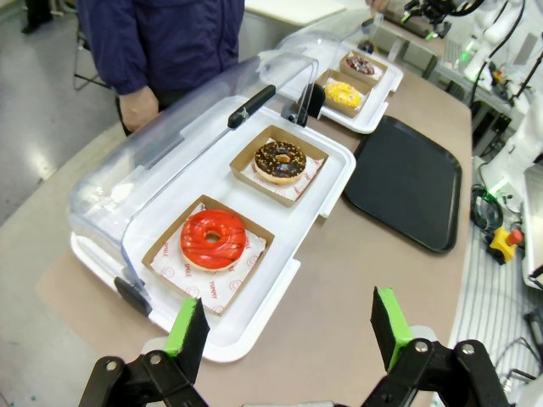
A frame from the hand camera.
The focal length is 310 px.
the surface at x=156, y=284 camera depth (centimeters): 39
depth reading for the surface at x=246, y=103 (centimeters): 33
depth reading for the surface at x=155, y=75 (centimeters): 62
dist the surface at x=246, y=103 to the surface at x=294, y=59 (centimeters): 20
measured depth of the surface at x=268, y=94 (centimeters): 35
distance camera to the surface at x=183, y=339 (centimeters): 10
the surface at x=64, y=96 camera depth (centimeters): 176
